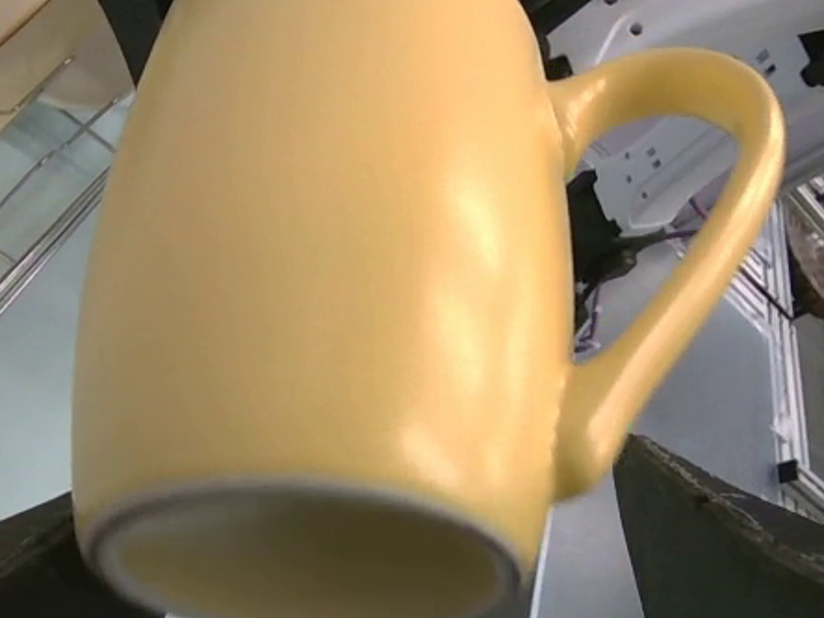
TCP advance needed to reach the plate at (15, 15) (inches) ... 7
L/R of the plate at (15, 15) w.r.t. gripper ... left
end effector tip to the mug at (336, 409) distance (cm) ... 7
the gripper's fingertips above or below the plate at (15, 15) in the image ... below
